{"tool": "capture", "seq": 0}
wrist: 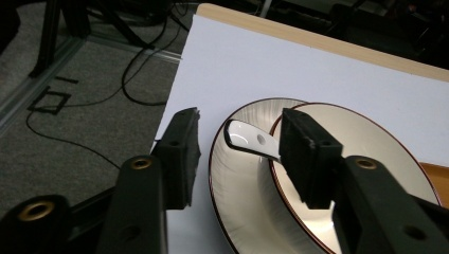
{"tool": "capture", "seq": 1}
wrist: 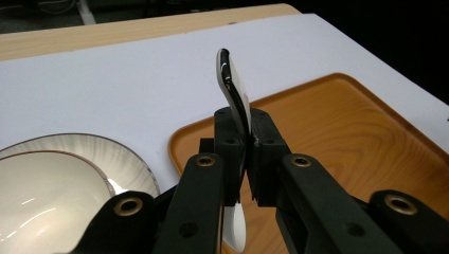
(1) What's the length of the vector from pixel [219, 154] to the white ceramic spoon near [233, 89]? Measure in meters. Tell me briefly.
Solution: Just about 0.025 metres.
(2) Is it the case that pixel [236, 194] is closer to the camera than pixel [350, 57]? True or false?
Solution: true
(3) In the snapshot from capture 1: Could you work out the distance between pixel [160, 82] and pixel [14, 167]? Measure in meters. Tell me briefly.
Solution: 0.205 metres
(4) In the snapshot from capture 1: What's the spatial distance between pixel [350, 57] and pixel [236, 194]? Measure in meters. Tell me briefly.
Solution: About 0.537 metres, straight-line.
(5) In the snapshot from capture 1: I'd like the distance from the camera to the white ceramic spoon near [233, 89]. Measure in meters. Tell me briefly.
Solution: Roughly 0.087 metres.
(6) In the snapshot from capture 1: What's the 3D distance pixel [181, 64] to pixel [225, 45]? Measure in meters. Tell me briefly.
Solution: 0.105 metres
